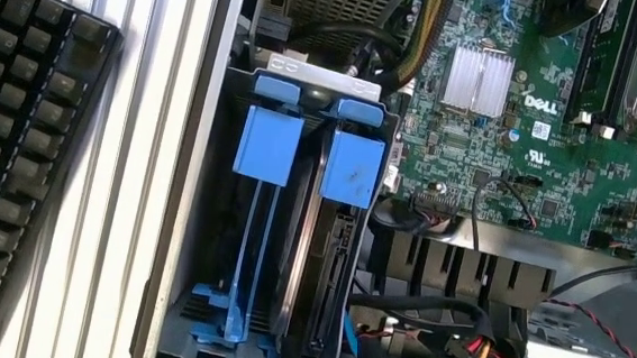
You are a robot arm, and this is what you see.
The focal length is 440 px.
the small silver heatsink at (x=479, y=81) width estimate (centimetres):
4.3
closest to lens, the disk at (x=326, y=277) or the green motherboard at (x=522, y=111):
disk
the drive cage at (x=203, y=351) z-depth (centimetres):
18.7
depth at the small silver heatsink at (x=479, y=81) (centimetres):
30.6
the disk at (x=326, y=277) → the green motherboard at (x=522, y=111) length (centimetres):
23.1
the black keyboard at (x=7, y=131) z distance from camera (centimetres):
27.4
